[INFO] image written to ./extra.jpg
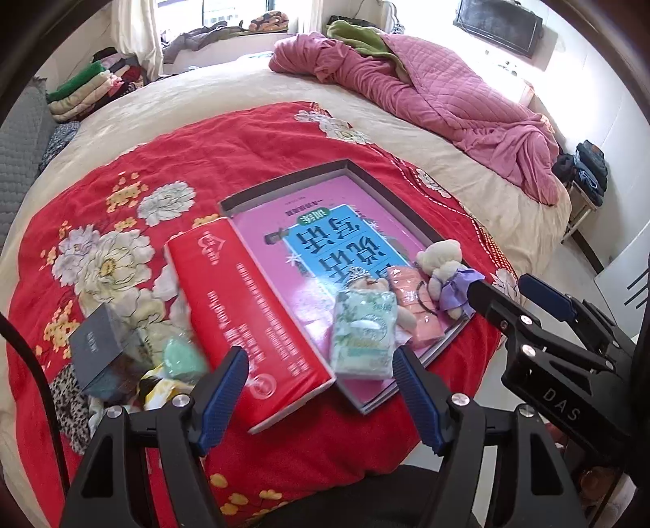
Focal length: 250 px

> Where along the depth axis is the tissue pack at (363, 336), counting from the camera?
7.8 inches
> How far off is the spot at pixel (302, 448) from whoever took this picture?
7.7 inches
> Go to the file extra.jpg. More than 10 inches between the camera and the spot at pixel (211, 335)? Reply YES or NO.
NO
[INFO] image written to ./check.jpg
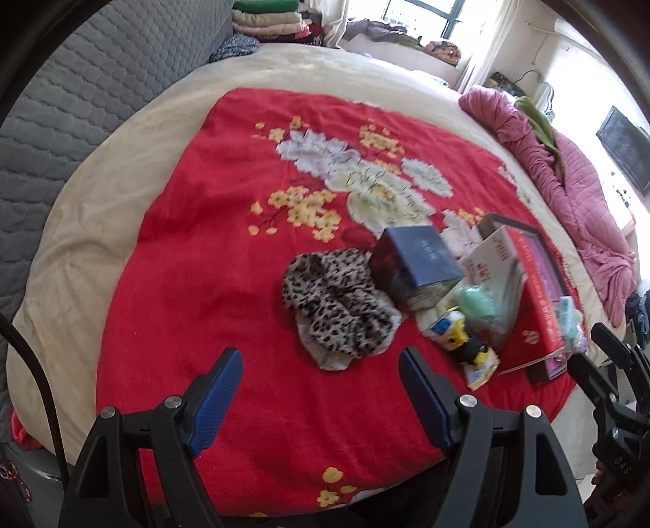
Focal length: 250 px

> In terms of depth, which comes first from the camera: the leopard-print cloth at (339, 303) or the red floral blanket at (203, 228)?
the leopard-print cloth
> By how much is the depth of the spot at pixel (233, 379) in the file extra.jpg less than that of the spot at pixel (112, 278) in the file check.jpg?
4.8 inches
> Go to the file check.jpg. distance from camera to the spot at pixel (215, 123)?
14.3 inches
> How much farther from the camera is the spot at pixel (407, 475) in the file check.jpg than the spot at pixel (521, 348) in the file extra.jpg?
5.0 inches
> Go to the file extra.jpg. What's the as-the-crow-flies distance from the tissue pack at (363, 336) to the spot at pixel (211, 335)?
4.7 inches
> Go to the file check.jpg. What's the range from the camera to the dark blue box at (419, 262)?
9.0 inches
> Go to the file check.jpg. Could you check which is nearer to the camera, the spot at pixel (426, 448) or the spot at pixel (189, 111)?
the spot at pixel (426, 448)
